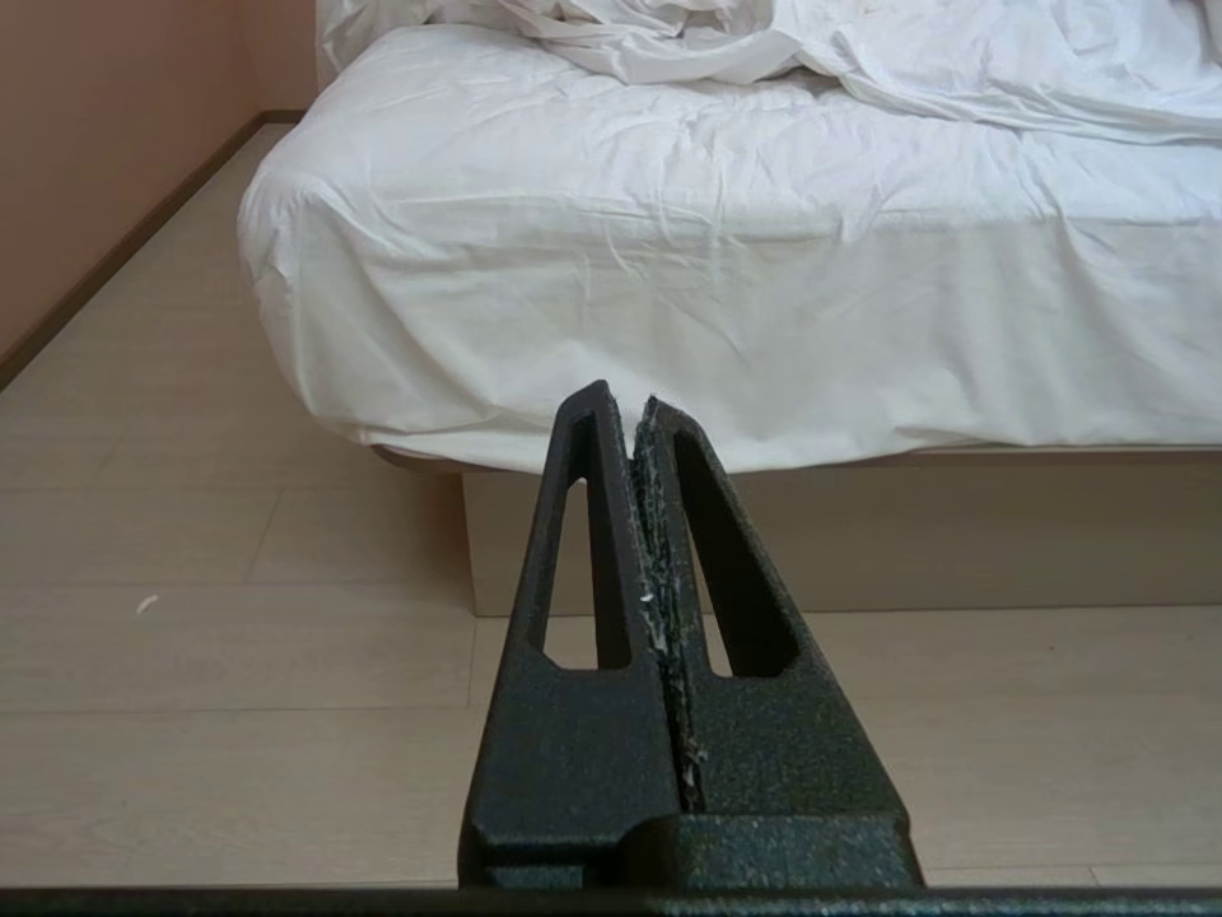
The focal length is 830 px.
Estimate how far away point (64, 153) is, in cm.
159.4
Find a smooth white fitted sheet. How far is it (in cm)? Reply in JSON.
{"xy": [877, 282], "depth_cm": 68.9}
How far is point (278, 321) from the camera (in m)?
0.73
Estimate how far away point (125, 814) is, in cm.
81.7
